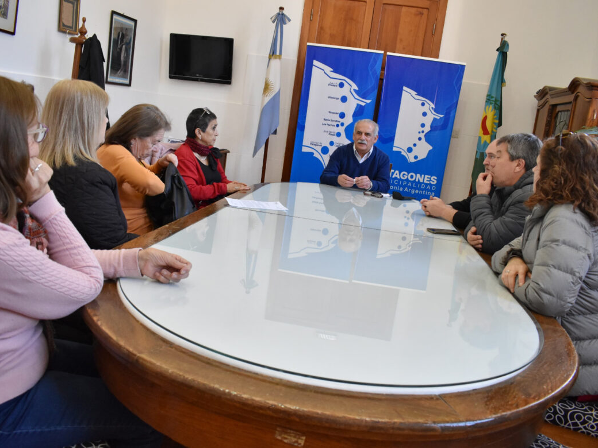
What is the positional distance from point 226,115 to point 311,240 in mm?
4546

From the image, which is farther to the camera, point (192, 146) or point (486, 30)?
point (486, 30)

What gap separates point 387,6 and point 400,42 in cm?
42

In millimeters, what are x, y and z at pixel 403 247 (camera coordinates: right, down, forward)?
(425, 97, 2155)

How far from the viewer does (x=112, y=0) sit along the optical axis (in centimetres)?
487

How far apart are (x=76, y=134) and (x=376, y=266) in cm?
120

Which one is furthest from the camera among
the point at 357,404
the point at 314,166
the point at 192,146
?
the point at 314,166

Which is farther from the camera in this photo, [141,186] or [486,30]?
[486,30]

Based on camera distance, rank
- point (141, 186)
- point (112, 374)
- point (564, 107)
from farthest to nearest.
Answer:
1. point (564, 107)
2. point (141, 186)
3. point (112, 374)

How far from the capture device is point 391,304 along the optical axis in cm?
141

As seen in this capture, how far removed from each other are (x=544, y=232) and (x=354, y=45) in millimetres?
4825

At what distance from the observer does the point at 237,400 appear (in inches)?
34.8

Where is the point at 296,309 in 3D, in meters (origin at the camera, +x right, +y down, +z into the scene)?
(-0.01, 0.21, 1.26)

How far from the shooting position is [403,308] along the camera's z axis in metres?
1.38

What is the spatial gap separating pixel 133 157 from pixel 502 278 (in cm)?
176

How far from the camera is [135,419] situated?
1.17 m

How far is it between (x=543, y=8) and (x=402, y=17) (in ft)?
4.85

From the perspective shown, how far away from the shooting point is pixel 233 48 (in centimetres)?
611

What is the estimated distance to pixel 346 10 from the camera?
234 inches

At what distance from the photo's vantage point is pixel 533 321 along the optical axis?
1.43 m

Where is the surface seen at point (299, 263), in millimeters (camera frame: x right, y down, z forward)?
(2, 126, 1696)

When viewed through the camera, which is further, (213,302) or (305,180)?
(305,180)

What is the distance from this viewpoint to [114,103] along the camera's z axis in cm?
521
